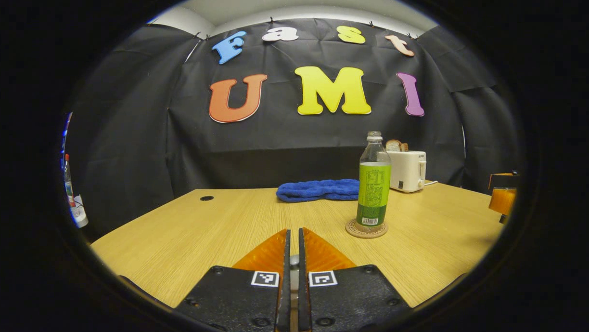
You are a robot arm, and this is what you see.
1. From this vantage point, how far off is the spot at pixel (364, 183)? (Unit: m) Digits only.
0.253
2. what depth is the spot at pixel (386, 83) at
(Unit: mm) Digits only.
593
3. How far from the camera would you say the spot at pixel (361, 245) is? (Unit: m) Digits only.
0.215
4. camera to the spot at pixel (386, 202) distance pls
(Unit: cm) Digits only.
24.5
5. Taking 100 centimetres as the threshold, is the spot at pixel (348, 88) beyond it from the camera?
No.
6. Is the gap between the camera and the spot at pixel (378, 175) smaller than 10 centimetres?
No.
